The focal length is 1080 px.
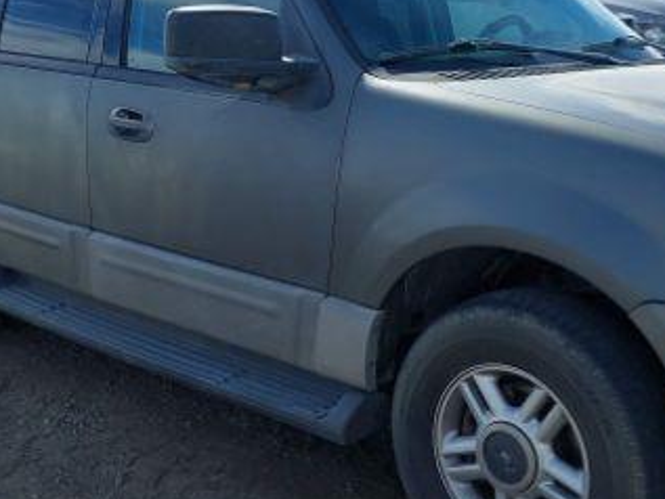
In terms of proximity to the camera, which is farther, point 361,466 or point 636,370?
point 361,466

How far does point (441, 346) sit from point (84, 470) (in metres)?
1.58

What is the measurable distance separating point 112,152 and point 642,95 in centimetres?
192

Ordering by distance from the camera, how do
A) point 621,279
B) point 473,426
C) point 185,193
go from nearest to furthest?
1. point 621,279
2. point 473,426
3. point 185,193

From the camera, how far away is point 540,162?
110 inches

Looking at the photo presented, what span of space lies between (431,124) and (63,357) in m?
2.64

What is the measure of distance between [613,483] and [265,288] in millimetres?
1295

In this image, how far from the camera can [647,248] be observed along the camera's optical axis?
8.50 feet

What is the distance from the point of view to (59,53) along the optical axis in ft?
14.0

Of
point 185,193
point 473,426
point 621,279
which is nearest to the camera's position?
point 621,279

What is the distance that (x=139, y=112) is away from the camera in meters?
3.83

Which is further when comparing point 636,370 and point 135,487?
point 135,487

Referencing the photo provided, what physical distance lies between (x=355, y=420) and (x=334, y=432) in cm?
7

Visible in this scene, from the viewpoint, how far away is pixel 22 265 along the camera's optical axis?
454cm

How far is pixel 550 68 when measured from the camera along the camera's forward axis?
11.3ft

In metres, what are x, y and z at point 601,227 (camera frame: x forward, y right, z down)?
(2.65, 0.67, -0.05)

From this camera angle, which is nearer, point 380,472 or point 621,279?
point 621,279

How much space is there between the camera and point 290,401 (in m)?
3.42

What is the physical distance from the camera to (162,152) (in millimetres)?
3758

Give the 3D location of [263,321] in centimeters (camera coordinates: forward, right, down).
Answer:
(350, -22, 23)

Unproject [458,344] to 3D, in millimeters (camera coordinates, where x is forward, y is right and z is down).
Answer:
(2978, 348, 263)

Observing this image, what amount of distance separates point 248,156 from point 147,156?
1.68 feet

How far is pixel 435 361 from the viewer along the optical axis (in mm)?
3049
